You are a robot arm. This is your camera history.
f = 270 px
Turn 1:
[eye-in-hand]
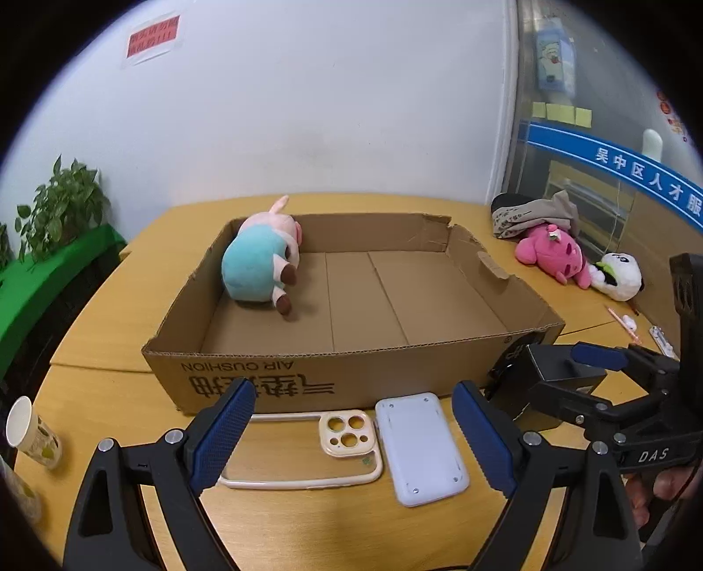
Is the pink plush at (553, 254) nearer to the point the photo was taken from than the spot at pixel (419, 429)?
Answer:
No
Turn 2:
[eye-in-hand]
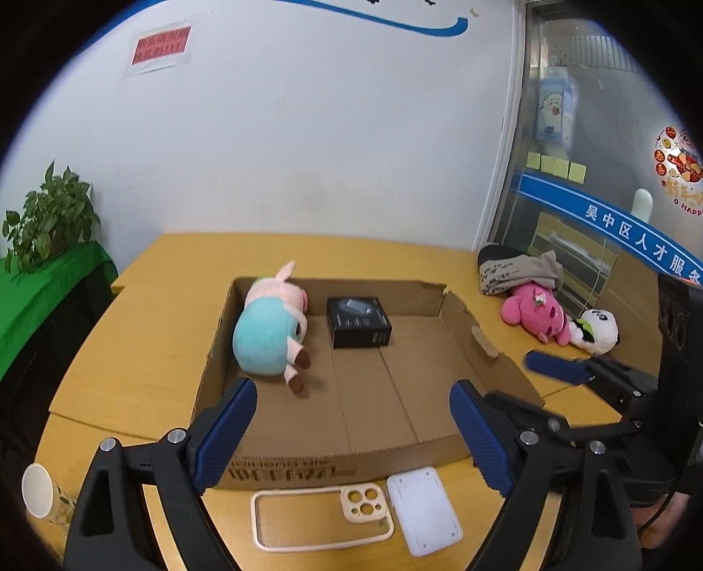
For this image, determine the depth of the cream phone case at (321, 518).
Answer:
22.0 cm
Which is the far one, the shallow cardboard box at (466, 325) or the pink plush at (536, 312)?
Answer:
The pink plush
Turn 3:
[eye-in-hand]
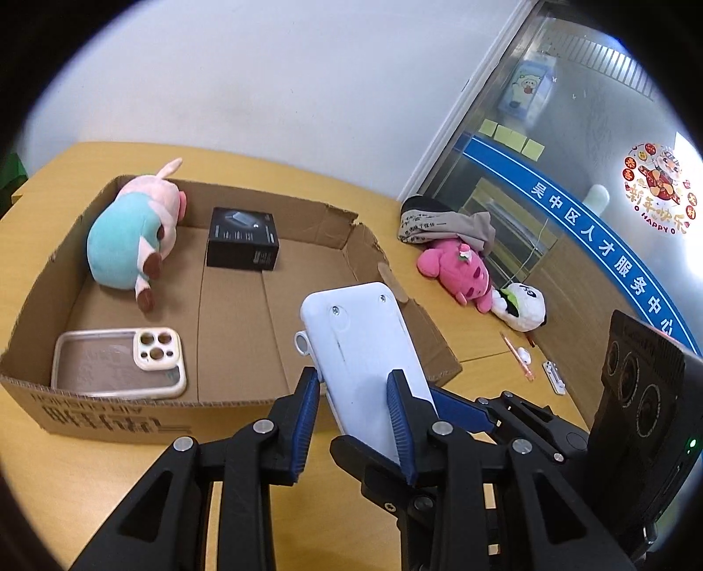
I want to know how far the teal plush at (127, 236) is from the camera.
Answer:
19.1 cm
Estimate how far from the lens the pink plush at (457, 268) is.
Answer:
60.0 cm
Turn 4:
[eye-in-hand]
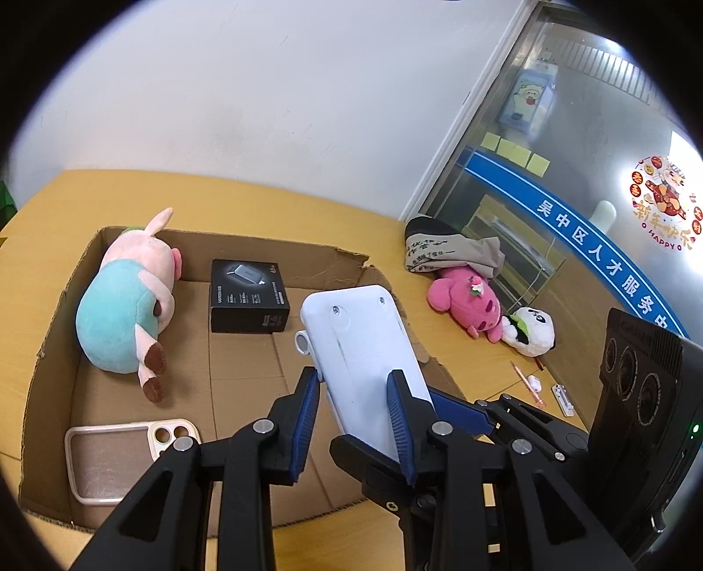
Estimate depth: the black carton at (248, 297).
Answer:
31.9 cm
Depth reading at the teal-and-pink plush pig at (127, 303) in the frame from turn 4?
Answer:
17.4 cm
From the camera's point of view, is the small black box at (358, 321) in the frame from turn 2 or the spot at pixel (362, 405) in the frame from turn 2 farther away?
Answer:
The small black box at (358, 321) in the frame from turn 2
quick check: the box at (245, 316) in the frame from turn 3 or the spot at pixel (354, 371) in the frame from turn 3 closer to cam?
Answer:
The spot at pixel (354, 371) in the frame from turn 3
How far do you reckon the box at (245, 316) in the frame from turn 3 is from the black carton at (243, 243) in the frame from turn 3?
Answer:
10.0 cm
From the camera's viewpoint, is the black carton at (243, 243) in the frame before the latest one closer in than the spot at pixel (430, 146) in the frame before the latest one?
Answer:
Yes
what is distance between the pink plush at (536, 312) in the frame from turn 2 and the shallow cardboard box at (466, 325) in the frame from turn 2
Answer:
26.2 cm
